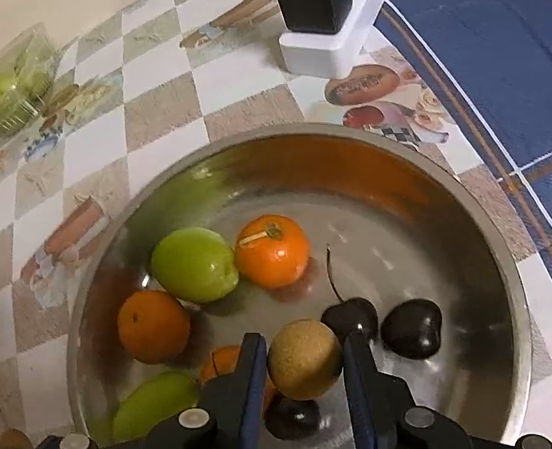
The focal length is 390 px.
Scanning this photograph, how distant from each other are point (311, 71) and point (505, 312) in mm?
205

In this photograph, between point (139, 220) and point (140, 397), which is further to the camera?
point (139, 220)

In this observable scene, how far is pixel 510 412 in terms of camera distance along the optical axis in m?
0.123

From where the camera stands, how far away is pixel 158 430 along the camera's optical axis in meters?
0.072

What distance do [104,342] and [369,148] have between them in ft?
0.601

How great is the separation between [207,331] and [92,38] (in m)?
0.385

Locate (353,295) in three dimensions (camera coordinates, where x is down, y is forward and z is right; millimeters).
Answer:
(36, 196, 40)

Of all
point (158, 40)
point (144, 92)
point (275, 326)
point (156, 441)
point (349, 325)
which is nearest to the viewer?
point (156, 441)

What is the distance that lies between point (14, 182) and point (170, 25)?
219mm

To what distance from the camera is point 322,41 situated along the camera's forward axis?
9.56 inches

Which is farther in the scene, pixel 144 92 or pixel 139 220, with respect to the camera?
pixel 144 92

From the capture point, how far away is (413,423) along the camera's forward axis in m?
0.072

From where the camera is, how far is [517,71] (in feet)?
0.742

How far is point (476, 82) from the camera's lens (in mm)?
231

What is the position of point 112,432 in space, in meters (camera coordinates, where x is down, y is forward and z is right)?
(0.111, 0.178, -0.091)

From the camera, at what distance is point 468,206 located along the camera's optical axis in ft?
0.541

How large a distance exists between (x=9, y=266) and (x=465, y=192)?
0.340 metres

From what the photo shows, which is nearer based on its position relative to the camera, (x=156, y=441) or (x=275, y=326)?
(x=156, y=441)

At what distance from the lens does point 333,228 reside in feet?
0.699

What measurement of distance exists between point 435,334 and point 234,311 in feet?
0.349

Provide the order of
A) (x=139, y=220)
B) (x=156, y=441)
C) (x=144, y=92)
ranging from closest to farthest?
(x=156, y=441) → (x=139, y=220) → (x=144, y=92)

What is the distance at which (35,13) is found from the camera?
36.4cm

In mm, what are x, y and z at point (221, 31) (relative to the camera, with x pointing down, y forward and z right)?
(-175, 321, -51)
